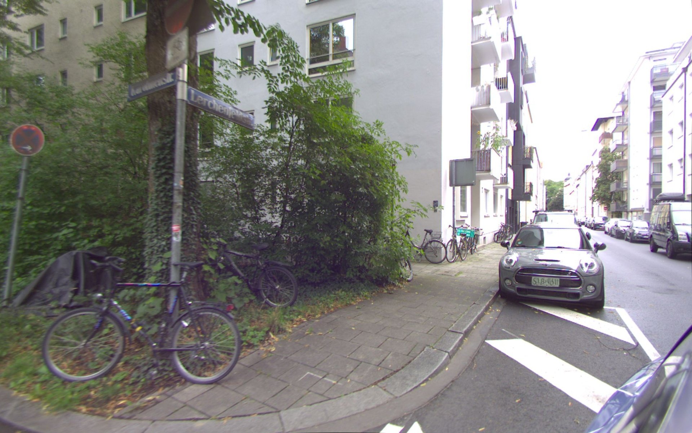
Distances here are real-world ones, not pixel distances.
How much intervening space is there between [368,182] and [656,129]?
156 ft

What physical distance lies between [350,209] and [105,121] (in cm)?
426

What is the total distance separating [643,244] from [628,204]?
33.8 m

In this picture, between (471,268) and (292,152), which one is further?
(471,268)

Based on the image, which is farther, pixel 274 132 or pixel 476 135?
pixel 476 135

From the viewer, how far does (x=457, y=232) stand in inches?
443

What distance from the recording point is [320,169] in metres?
6.98

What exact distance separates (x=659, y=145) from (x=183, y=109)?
1957 inches

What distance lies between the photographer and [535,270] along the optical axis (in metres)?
6.60

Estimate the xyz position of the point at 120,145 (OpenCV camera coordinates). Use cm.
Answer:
(-362, -105, 588)

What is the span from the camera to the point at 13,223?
5.28 metres

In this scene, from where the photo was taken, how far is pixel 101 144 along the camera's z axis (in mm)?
6050

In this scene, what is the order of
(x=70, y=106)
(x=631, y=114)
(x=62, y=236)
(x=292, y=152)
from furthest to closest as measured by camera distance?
(x=631, y=114), (x=70, y=106), (x=292, y=152), (x=62, y=236)

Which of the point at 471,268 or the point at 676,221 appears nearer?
the point at 471,268

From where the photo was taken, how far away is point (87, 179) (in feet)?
20.6

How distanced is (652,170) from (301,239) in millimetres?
48121

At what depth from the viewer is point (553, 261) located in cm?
622

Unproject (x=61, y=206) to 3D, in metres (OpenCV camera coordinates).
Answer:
(-4.62, -0.10, 5.89)

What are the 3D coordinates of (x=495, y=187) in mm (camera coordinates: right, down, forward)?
(8983, -1371, 20847)

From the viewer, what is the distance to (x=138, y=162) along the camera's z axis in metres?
16.9

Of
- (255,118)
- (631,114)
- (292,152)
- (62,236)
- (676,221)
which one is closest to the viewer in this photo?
(255,118)

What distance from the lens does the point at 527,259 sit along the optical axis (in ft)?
21.3

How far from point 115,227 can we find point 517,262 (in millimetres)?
7097
